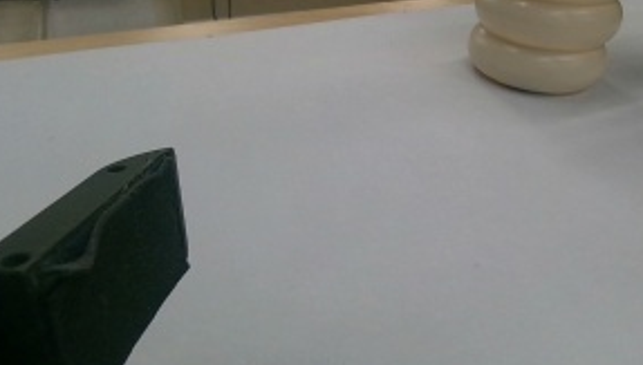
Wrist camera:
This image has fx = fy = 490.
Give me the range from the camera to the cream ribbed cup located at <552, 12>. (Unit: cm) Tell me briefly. About 29.7 centimetres from the camera.
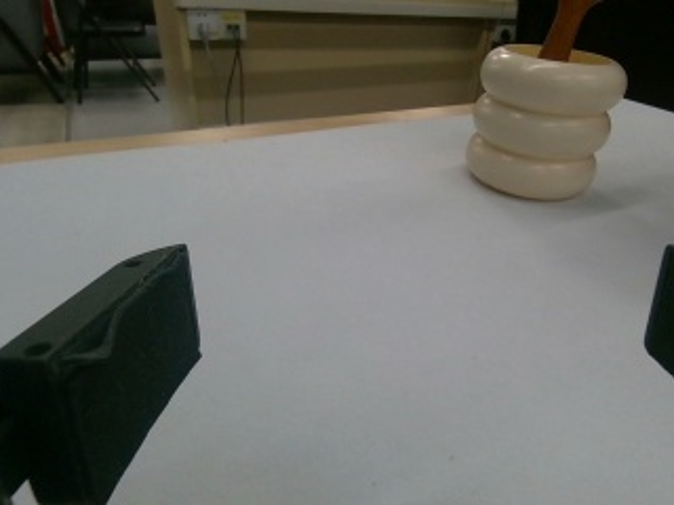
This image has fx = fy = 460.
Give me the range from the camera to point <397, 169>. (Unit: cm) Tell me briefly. About 38.5 centimetres from the camera.
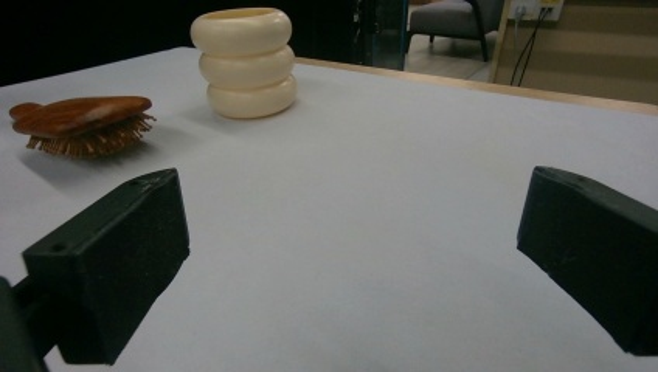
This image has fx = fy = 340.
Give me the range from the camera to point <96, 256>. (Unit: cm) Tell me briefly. About 5.7 centimetres from the camera.
